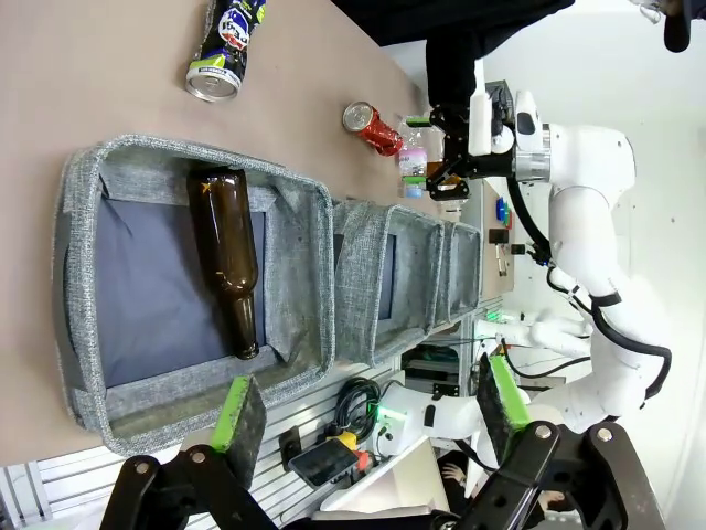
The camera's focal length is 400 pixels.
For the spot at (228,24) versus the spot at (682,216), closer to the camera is the spot at (228,24).
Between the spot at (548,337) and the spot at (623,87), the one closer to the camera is the spot at (548,337).
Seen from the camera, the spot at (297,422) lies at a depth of 0.75 m.
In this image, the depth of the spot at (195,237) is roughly 0.36 m.
